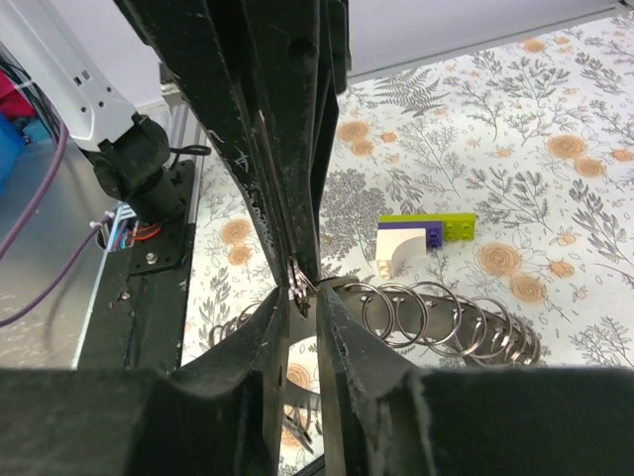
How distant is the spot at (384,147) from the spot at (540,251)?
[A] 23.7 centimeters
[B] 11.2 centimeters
A
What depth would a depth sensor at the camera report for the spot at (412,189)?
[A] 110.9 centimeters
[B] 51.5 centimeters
B
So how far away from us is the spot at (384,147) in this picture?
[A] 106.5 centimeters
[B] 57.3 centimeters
B
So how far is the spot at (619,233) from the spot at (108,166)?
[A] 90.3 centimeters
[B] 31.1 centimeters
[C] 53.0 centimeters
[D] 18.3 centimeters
C
